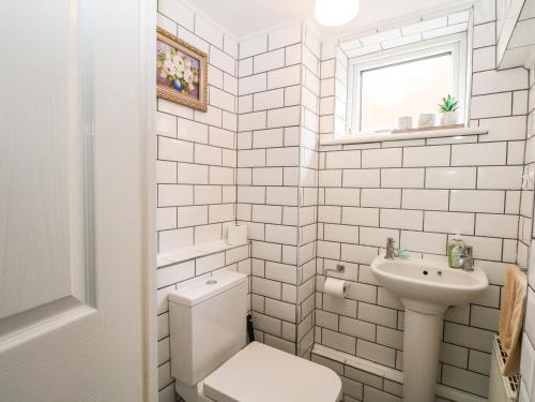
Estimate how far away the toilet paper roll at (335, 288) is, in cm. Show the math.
Edges: (324, 284), (346, 289)
Physical size ≈ 13.6 cm
Size in pixels = √((346 - 324)² + (289 - 284)²) = 23 px
Focal length ≈ 270 px
Depth = focal length · physical size / size in pixels = 270 · 13.6 / 23 = 159.7 cm
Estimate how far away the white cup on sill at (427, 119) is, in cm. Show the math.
Edges: (418, 120), (435, 120)
Physical size ≈ 9.6 cm
Size in pixels = 435 - 418 = 17 px
Depth = focal length · physical size / size in pixels = 270 · 9.6 / 17 = 152.5 cm
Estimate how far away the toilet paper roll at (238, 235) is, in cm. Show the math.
Edges: (226, 235), (247, 235)
Physical size ≈ 13.2 cm
Size in pixels = 247 - 226 = 21 px
Depth = focal length · physical size / size in pixels = 270 · 13.2 / 21 = 169.7 cm
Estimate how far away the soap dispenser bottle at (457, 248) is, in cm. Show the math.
Edges: (458, 232), (455, 268)
Physical size ≈ 18.1 cm
Size in pixels = √((458 - 455)² + (268 - 232)²) = 36 px
Depth = focal length · physical size / size in pixels = 270 · 18.1 / 36 = 135.8 cm
